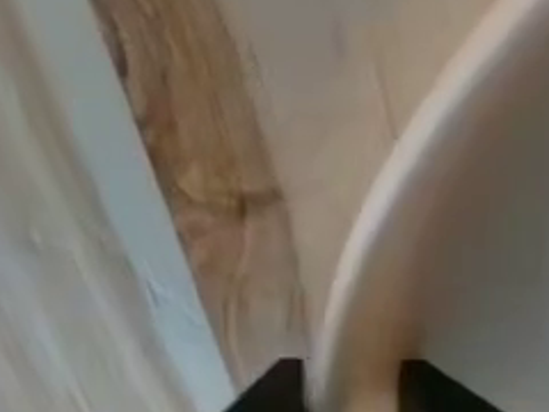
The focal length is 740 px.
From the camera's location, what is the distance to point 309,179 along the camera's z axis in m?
0.098

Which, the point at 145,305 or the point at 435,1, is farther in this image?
the point at 145,305

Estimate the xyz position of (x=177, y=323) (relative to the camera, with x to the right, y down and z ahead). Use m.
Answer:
(-0.014, 0.018, 0.110)

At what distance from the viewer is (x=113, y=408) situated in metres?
0.120

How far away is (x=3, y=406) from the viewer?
0.120 metres

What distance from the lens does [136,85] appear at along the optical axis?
92mm

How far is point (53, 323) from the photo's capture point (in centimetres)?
11.1

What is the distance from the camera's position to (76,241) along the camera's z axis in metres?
0.104

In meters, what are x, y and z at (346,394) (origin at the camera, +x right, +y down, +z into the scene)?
(0.010, 0.026, 0.100)

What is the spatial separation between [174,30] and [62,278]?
4.0 centimetres

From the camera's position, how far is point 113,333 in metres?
0.111

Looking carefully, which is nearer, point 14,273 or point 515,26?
point 515,26

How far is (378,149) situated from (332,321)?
0.023 metres

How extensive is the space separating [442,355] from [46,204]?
2.33 inches

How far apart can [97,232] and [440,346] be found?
51mm

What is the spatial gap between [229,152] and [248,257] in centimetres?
1.6

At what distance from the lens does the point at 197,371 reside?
11.5 centimetres

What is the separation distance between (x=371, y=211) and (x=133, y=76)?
0.110 feet

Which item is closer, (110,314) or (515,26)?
(515,26)

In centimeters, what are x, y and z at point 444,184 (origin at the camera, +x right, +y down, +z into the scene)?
(2.1, -0.3, 9.1)

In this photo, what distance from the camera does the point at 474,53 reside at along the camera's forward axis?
87 mm
